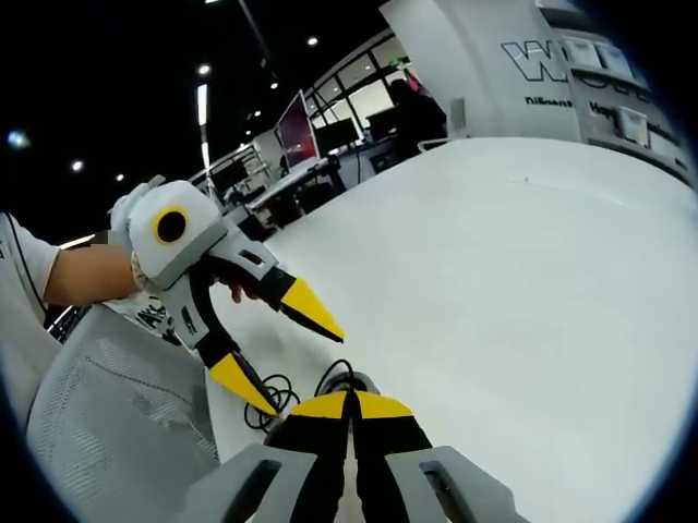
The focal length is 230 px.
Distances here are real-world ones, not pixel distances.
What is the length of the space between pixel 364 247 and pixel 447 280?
14.5cm

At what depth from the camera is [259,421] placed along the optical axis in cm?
15.8

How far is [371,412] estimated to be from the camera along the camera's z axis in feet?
0.269

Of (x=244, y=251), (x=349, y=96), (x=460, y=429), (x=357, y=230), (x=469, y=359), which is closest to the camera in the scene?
(x=460, y=429)

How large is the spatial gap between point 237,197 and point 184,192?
351.0cm

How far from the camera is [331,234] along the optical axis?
16.54 inches

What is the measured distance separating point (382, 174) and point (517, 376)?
2.289ft

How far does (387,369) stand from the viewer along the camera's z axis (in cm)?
16.1

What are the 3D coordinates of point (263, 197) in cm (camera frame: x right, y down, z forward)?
(-23.4, -20.9, 55.3)

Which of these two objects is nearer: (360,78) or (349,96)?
(360,78)

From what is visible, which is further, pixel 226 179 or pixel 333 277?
pixel 226 179

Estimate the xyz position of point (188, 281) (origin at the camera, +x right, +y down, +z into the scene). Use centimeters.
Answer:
(-12.0, 0.4, 13.8)

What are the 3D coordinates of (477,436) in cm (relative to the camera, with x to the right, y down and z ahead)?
(7.3, 9.3, 9.6)

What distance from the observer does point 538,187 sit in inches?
10.79

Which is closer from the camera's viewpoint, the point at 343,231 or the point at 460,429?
the point at 460,429

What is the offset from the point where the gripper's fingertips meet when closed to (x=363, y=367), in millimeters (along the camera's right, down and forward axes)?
(5, 10, 46)

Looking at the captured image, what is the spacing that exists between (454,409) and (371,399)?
0.066 metres

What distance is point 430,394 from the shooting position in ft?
0.433

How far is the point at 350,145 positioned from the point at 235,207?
1964 millimetres

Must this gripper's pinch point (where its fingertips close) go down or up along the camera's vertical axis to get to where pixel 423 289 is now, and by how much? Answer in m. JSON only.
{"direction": "up", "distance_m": 0.050}

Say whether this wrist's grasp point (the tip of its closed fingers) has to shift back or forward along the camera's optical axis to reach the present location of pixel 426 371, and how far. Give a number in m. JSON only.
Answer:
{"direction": "forward", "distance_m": 0.022}

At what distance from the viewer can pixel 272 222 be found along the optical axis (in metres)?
3.357

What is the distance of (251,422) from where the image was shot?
0.523ft

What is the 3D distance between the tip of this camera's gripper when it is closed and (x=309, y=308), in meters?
0.055

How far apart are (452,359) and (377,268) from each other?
0.150 metres

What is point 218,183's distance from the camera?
8.434 feet

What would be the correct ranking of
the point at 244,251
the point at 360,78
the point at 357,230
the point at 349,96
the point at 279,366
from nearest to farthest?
the point at 244,251 → the point at 279,366 → the point at 357,230 → the point at 360,78 → the point at 349,96
